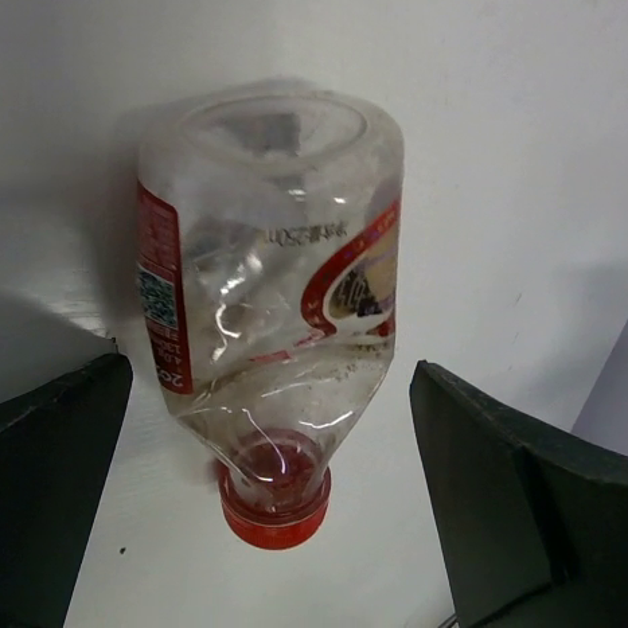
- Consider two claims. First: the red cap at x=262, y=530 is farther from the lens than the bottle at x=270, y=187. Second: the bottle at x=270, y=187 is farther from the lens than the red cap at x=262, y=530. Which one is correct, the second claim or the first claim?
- The first claim
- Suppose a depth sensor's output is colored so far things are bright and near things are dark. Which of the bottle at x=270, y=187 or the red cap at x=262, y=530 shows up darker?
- The bottle
